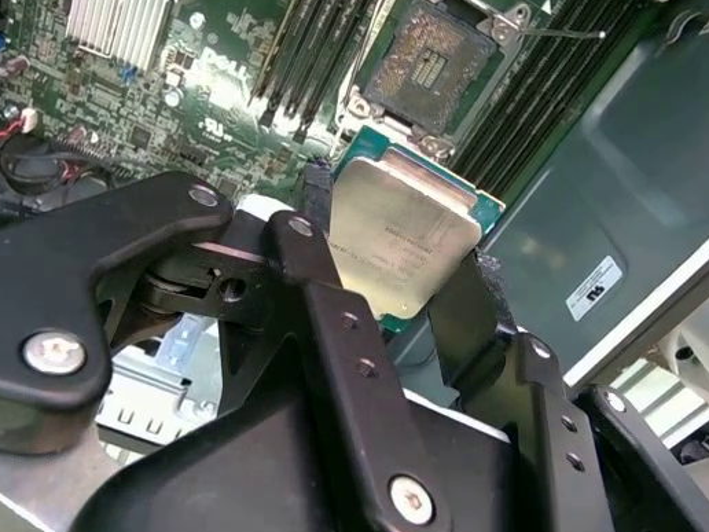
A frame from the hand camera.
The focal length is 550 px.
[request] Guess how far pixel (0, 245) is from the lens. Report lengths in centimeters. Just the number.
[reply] 7.0
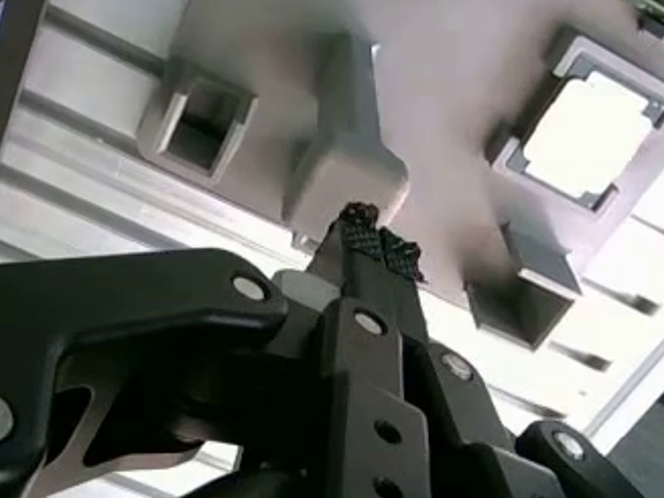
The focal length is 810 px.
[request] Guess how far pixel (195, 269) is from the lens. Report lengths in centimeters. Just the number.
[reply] 11.1
